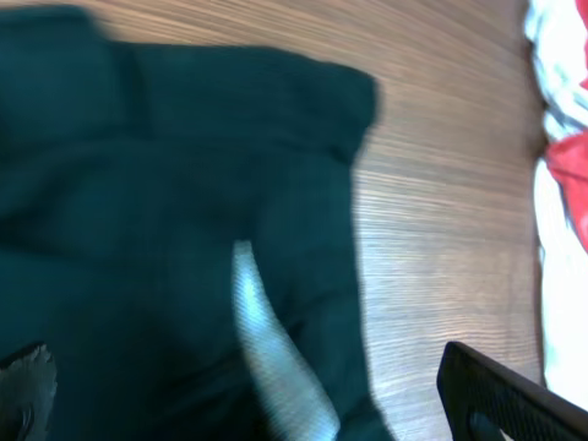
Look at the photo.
Looking at the image, does the dark garment at pixel (76,158) sit to the right of the end effector?
A. Yes
B. No
B
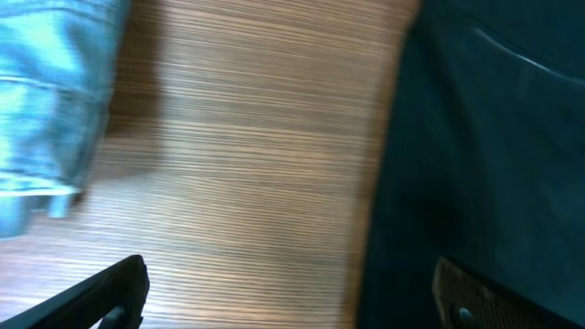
Looking at the image, does the dark fabric at pixel (480,200) sit to the right of the end effector?
A. Yes
B. No
A
